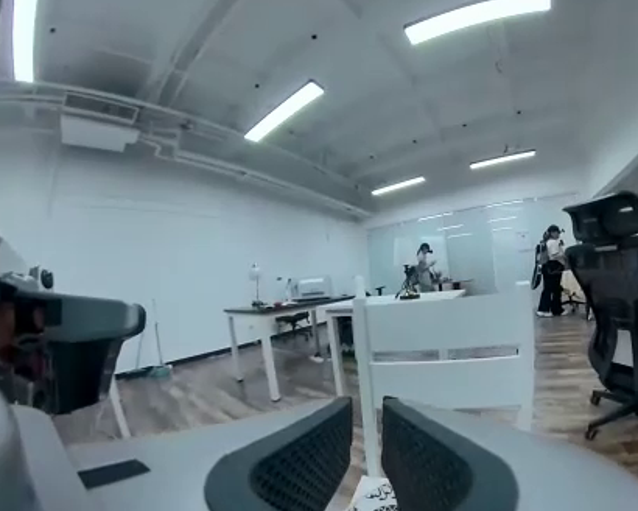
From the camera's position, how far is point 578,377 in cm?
91.6

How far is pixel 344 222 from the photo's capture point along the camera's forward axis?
20.137 ft

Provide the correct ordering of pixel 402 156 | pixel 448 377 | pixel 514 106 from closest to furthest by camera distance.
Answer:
pixel 448 377 → pixel 514 106 → pixel 402 156

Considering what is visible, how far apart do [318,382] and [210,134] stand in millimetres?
3656

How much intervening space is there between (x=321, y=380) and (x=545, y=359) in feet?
7.150

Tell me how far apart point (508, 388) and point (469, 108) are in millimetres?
4776

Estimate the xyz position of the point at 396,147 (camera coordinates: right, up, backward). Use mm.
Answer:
(1610, 2429, -4799)

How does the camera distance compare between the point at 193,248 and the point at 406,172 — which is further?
the point at 406,172

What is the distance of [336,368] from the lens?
1543 mm

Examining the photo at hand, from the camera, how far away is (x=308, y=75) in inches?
114.74

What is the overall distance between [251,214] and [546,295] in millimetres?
5375

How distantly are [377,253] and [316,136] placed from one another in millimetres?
3313

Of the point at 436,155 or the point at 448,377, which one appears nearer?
the point at 448,377

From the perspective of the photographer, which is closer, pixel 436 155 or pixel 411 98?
pixel 411 98

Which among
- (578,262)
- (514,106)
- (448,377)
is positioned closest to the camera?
(448,377)

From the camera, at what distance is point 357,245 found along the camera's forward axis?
6338mm

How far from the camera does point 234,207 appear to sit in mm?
4130

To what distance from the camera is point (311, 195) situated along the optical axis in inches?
188.71

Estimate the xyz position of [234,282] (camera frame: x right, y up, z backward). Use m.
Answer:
(-1.423, -0.434, -3.911)

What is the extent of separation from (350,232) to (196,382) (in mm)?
4902

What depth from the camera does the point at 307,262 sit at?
16.642ft

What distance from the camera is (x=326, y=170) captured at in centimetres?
434.7

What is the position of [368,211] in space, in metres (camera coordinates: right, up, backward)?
(1.326, 1.246, -6.380)
